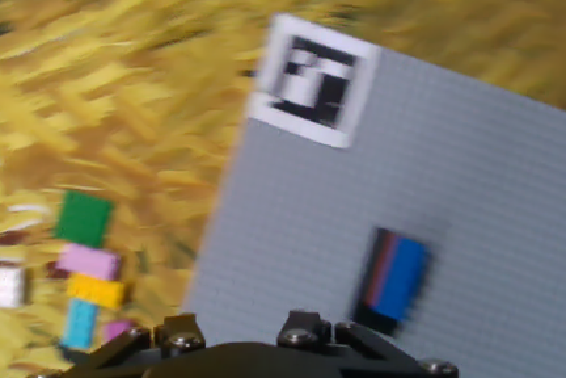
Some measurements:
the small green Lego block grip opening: 3.0 cm
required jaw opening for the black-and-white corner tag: 7.2 cm
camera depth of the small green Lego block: 38.2 cm
